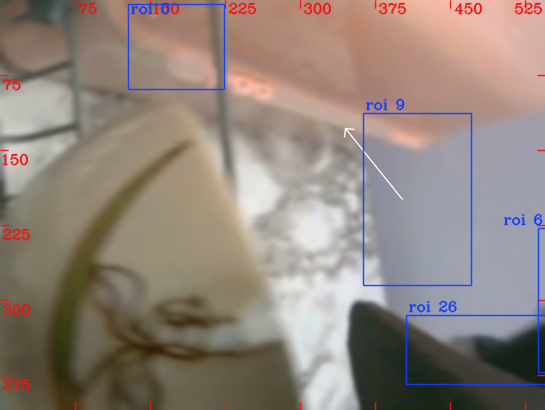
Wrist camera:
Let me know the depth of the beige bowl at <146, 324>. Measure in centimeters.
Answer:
That's 13.5 cm.
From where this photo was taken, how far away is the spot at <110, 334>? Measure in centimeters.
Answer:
Depth: 13.5 cm.
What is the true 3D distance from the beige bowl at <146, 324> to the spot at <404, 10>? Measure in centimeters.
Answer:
Somewhere around 24.0 cm.
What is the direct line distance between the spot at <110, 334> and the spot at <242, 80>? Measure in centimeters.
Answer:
I'd say 23.8 cm.
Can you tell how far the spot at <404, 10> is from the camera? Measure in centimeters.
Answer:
It's roughly 32.4 cm from the lens.
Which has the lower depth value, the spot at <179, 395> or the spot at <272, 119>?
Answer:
The spot at <179, 395> is closest.
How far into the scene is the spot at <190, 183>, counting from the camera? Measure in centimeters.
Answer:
Close to 14.2 cm.
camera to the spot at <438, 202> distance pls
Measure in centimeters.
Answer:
The depth is 77.1 cm.
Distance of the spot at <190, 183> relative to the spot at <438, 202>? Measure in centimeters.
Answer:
That's roughly 66.1 cm.
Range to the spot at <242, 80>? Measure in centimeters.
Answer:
35.3 cm or so.
